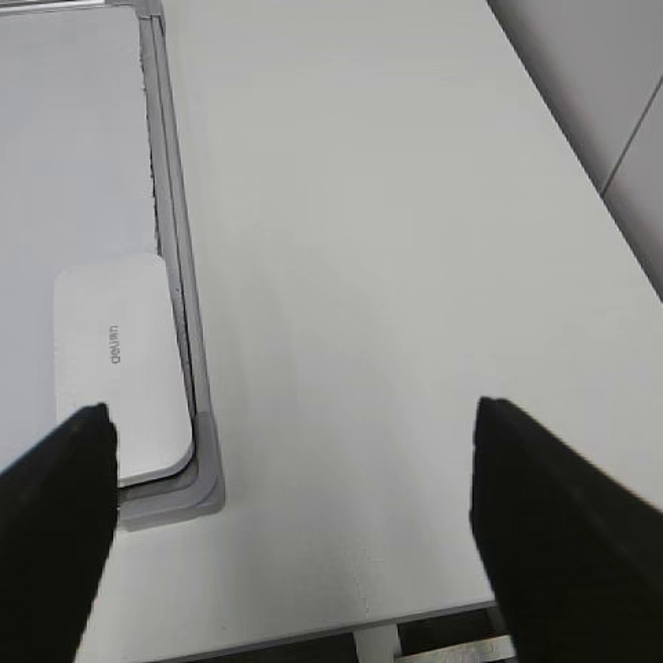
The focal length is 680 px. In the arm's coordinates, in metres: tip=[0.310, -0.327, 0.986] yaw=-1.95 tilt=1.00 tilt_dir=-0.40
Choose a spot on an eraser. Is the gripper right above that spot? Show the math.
Eraser: pixel (120, 366)
Spot straight below the gripper: (276, 628)
Gap right in the picture ≈ -0.081 m
Gap up in the picture ≈ 0.126 m
Picture right, in the arm's axes = (cos(yaw), sin(yaw)) = (cos(-1.95), sin(-1.95)) = (-0.370, -0.929)
Picture up, in the arm's axes = (-sin(yaw), cos(yaw)) = (0.929, -0.370)
Move = gap right × picture right + gap up × picture up = -0.081 × (-0.370, -0.929) + 0.126 × (0.929, -0.370) = (0.147, 0.029) m
Target = tip + move = (0.310, -0.327) + (0.147, 0.029) = (0.457, -0.298) m
Length of the move = √(0.147² + 0.029²) = 0.150 m
Lined up (within 0.02 m)? 0.150 ≥ 0.02, so no
